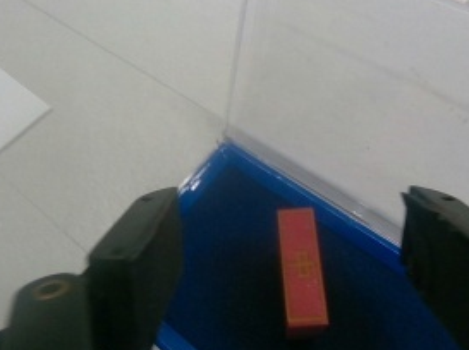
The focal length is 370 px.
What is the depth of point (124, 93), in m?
0.208
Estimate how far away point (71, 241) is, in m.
0.170
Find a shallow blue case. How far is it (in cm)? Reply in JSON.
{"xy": [239, 235], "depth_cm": 15.0}
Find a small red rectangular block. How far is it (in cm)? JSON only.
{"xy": [303, 270], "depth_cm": 11.0}
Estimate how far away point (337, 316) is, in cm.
13.4
